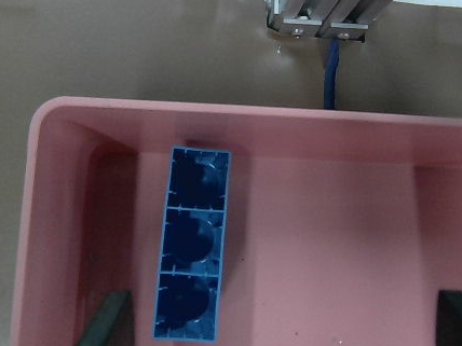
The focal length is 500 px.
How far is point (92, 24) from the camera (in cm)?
33.1
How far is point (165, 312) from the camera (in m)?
0.256
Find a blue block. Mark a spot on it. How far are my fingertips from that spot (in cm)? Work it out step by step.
Where the fingertips would meet: at (288, 297), depth: about 16.0 cm
Blue block: at (190, 262), depth: about 26.5 cm
Forward = object depth - fingertip depth = 26.5 - 16.0 = 10.5 cm
Right of the fingertips: about -4.4 cm
Down from the fingertips: about 1.9 cm
Straight-line distance = sqrt(forward^2 + right^2 + down^2) = sqrt(10.5^2 + (-4.4)^2 + 1.9^2) = 11.5 cm
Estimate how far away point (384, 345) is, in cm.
31.3
